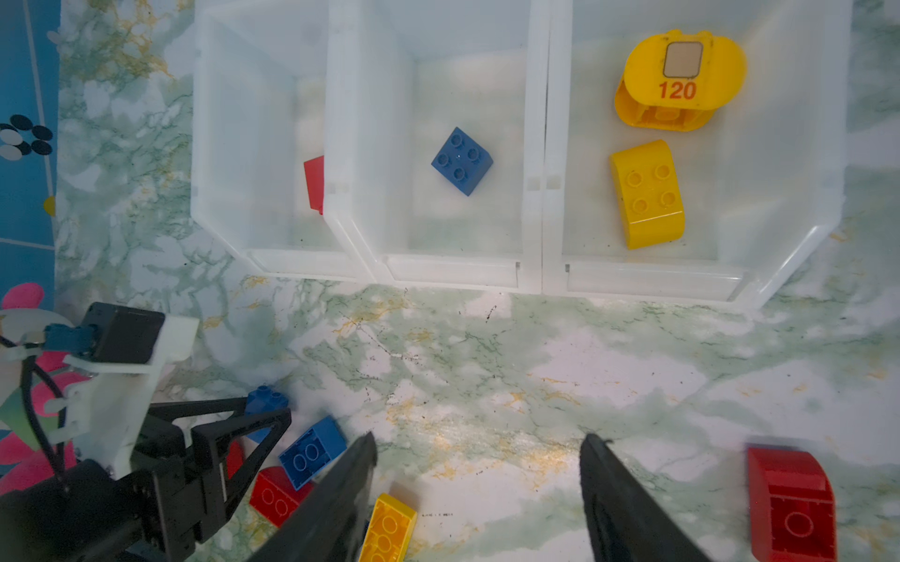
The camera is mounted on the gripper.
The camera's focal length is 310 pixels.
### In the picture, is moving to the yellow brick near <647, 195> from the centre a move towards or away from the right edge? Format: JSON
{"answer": "towards"}

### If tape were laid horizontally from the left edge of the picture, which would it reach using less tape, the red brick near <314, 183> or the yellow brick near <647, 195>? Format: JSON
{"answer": "the red brick"}

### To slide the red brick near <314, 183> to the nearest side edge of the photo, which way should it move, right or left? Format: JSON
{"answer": "left"}

